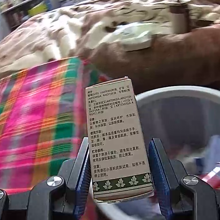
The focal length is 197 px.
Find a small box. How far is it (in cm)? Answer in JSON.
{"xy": [117, 138], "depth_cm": 10.1}
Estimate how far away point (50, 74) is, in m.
0.487
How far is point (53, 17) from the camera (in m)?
1.357
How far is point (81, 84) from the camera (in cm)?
44.2
